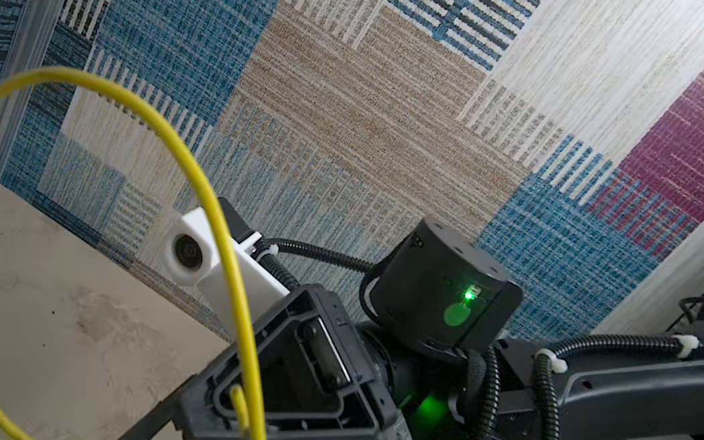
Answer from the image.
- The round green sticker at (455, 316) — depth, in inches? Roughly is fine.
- 11in
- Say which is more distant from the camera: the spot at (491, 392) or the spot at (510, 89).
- the spot at (510, 89)
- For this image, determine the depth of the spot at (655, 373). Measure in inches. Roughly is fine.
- 13in
